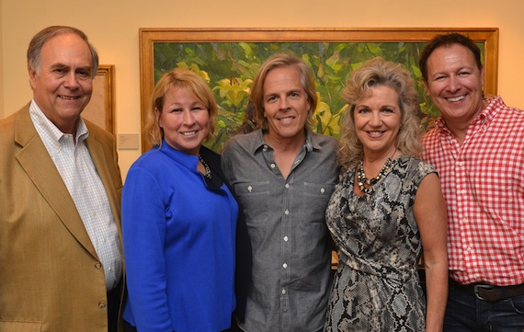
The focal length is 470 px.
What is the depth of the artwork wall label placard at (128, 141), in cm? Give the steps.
Edge pixels: (117, 141), (139, 141)
True size ≈ 15.3 cm
Size in the image = 139 − 117 = 22 px
Distance = focal length × true size / size in the image = 470 × 15.3 / 22 = 326.9 cm
